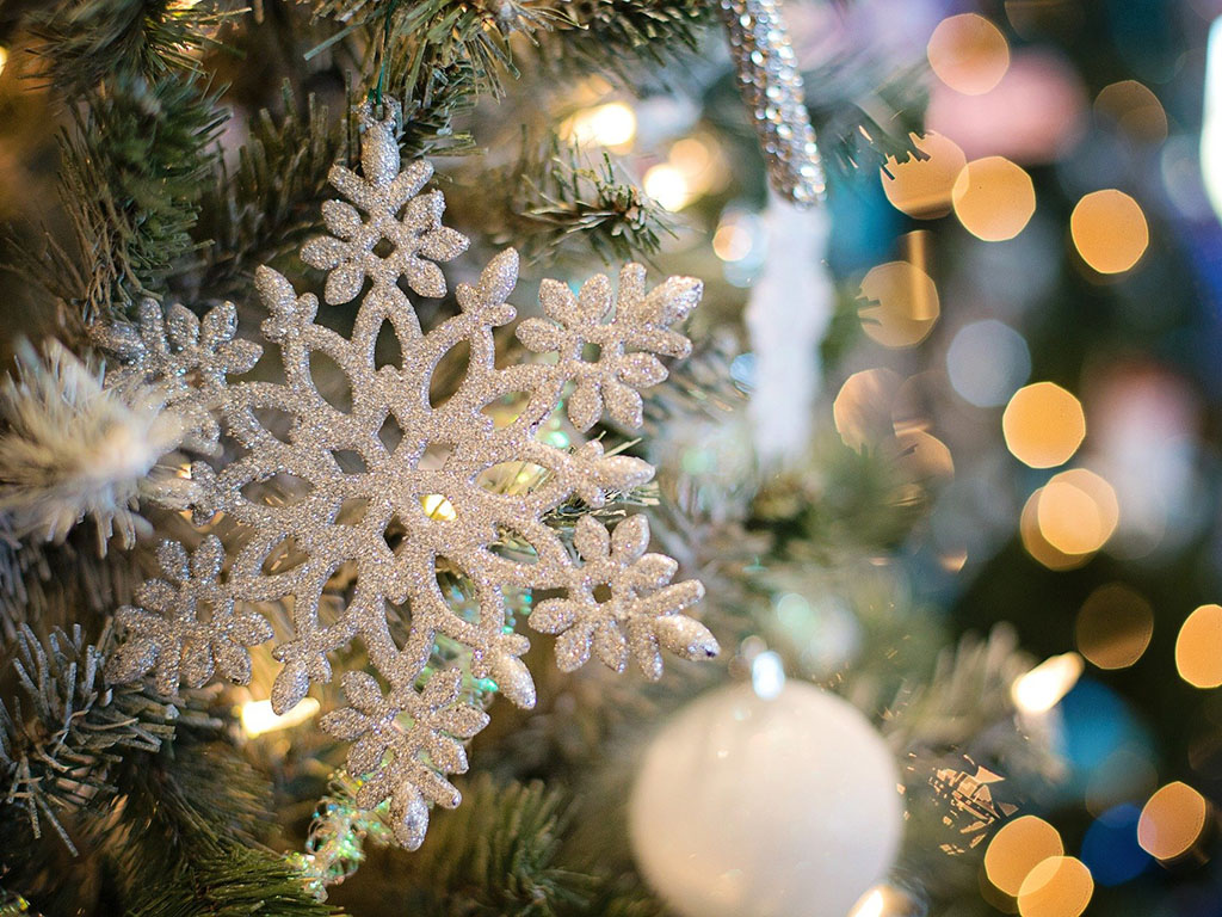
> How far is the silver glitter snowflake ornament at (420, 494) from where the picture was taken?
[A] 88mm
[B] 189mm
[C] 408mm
B
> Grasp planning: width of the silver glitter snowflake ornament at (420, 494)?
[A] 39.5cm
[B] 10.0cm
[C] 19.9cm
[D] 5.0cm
B
